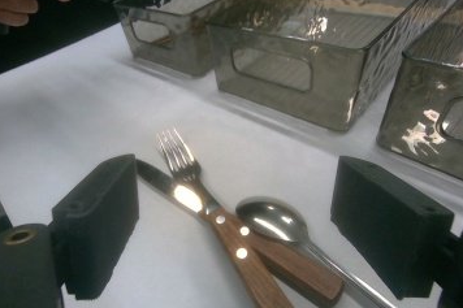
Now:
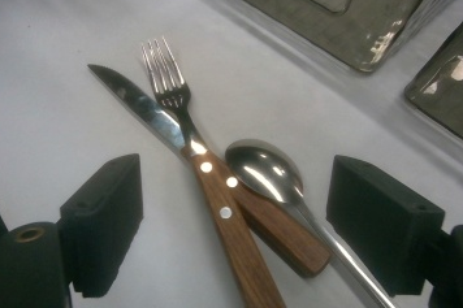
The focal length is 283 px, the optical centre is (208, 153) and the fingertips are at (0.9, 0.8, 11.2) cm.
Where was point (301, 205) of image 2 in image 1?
[308, 242]
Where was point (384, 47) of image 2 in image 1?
[349, 109]
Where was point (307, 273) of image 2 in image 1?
[325, 302]
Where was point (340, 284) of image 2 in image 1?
out of view
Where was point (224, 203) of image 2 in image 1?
[239, 245]
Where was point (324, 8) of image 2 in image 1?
[296, 90]
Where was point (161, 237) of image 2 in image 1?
[189, 289]
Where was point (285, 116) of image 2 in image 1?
[282, 174]
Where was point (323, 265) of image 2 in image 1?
[338, 293]
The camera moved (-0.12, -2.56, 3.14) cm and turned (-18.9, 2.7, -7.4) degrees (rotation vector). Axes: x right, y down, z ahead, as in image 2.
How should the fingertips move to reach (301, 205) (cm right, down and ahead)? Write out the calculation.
Match in image 1: (308, 242)
Lens distortion: small
With the camera's turn undone = (308, 242) rotated by (18.9, -2.7, 7.4) degrees = (283, 156)
Parallax in y = 156 - 205 = -49 px
Pixels from centre = 156 - 153 = 3 px
Depth = (focal length · move down - pixels from centre · move ahead) / parallax = (283 · (-2.56) - 3 · 3.14) / (-49) = (-724.48 - 9.42) / (-49) = -733.9 / (-49) = 15.0 cm
Right of the camera = (x - centre x) · depth / focal length = (301 - 208) · 15.0 / 283 = 4.9 cm
Down from the camera = (y - centre y) · depth / focal length = (205 - 153) · 15.0 / 283 = 2.8 cm
Offset = (right, down, depth) - fingertips = (4.9, 2.8, 15.0) - (0.9, 0.8, 11.2) = (4.0, 2.0, 3.8) cm
Between the fingers? no
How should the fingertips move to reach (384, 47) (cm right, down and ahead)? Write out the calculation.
Match in image 1: (349, 109)
Lens distortion: small
With the camera's turn undone = (349, 109) rotated by (18.9, -2.7, 7.4) degrees = (357, 27)
Parallax in x = 357 - 384 = -27 px
Pixels from centre = 357 - 208 = 149 px
Depth = (focal length · move right - pixels from centre · move ahead) / parallax = (283 · (-0.12) - 149 · 3.14) / (-27) = (-33.96 - 467.86) / (-27) = -501.82 / (-27) = 18.6 cm
Right of the camera = (x - centre x) · depth / focal length = (384 - 208) · 18.6 / 283 = 11.6 cm
Down from the camera = (y - centre y) · depth / focal length = (47 - 153) · 18.6 / 283 = -7.0 cm
Offset = (right, down, depth) - fingertips = (11.6, -7.0, 18.6) - (0.9, 0.8, 11.2) = (10.7, -7.8, 7.4) cm
Between the fingers? no
